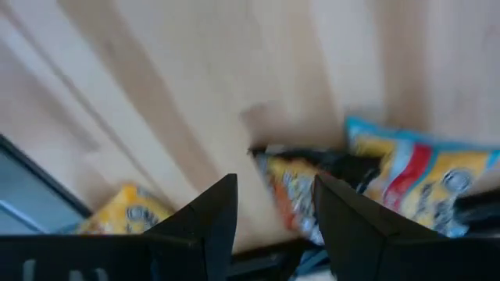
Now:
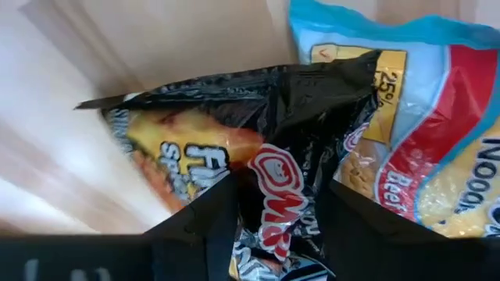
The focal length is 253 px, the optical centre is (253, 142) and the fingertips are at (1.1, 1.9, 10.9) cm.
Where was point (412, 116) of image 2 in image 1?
[396, 170]
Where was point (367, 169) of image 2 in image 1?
[377, 191]
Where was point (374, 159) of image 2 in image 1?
[380, 188]
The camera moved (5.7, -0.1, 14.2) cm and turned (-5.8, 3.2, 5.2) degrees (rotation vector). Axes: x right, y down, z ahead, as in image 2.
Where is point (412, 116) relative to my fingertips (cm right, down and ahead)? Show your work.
In image 1: (396, 170)
Lens distortion: small
With the camera's turn undone = (396, 170) rotated by (5.8, -3.2, -5.2) degrees = (378, 132)
Parallax in x = 378 - 412 = -34 px
Pixels from centre = 378 - 253 = 125 px
Depth = (focal length · move right - pixels from centre · move ahead) / parallax = (253 · 5.7 - 125 · 14.2) / (-34) = (1442.1 - 1775) / (-34) = -332.9 / (-34) = 9.8 cm
Right of the camera = (x - centre x) · depth / focal length = (412 - 253) · 9.8 / 253 = 6.2 cm
Down from the camera = (y - centre y) · depth / focal length = (116 - 142) · 9.8 / 253 = -1.0 cm
Offset = (right, down, depth) - fingertips = (6.2, -1.0, 9.8) - (1.1, 1.9, 10.9) = (5.1, -2.9, -1.1) cm
Would closing now pinch that exact spot? no
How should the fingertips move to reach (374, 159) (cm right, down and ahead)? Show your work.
In image 1: (380, 188)
Lens distortion: small, but the parallax is too slight for a reliable depth
Depth by eye ≈ 10.6 cm
Right of the camera = (x - centre x) · depth / focal length = (374 - 253) · 10.6 / 253 = 5.1 cm
Down from the camera = (y - centre y) · depth / focal length = (159 - 142) · 10.6 / 253 = 0.7 cm
Offset = (right, down, depth) - fingertips = (5.1, 0.7, 10.6) - (1.1, 1.9, 10.9) = (4.0, -1.2, -0.3) cm
Would closing now pinch that exact spot? maybe
